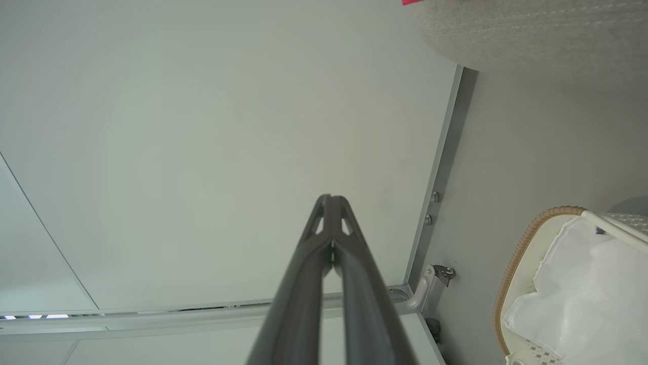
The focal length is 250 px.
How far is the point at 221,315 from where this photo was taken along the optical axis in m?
0.829

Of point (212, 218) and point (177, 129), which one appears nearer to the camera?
point (177, 129)

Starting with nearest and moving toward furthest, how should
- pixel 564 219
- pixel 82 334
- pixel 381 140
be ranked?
pixel 564 219
pixel 381 140
pixel 82 334

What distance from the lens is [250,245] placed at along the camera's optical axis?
0.800 metres

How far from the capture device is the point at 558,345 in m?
0.378

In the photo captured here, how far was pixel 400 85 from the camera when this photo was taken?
621 mm

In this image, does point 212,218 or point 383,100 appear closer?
point 383,100

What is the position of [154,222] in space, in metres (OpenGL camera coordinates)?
(-0.498, -0.123, -0.721)

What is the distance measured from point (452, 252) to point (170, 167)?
2.845 ft

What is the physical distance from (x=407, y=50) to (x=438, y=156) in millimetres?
308

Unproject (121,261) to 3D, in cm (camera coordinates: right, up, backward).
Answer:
(-64.6, -25.9, -77.3)

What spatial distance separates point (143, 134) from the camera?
1.972ft

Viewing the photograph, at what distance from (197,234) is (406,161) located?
66.4cm

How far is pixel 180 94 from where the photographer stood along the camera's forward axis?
0.572 m

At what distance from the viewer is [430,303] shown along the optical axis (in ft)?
3.015

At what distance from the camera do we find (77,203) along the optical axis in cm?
65.8

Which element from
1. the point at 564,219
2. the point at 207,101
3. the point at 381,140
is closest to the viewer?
the point at 564,219

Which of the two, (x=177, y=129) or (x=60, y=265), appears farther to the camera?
(x=60, y=265)

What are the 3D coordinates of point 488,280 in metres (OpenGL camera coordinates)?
(0.428, -0.258, -0.632)

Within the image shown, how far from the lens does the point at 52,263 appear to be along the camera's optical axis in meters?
0.723

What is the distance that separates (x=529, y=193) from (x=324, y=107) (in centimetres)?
49.5

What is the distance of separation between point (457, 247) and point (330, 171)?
459 mm

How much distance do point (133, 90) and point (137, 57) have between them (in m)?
0.074
